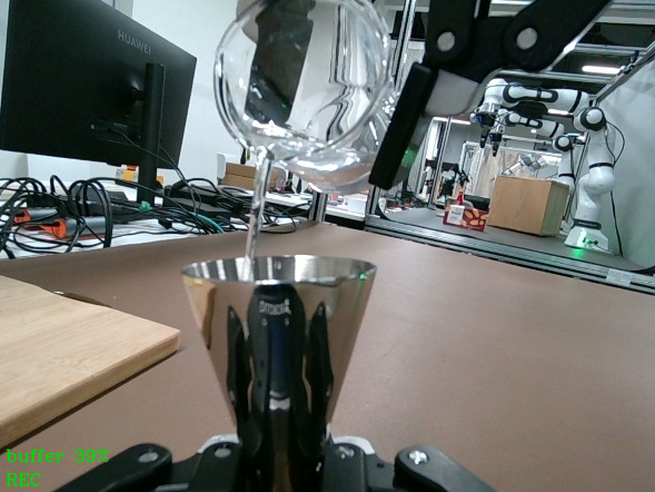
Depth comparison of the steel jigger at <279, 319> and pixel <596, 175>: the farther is pixel <596, 175>.
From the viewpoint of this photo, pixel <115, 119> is 95cm away.
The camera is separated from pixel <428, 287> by 75cm.
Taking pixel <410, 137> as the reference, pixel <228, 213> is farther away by 90cm.
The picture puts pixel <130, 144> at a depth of 101cm.
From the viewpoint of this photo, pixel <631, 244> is 207cm away.
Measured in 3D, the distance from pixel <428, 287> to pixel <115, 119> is 76cm.
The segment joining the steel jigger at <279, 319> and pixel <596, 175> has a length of 256cm.
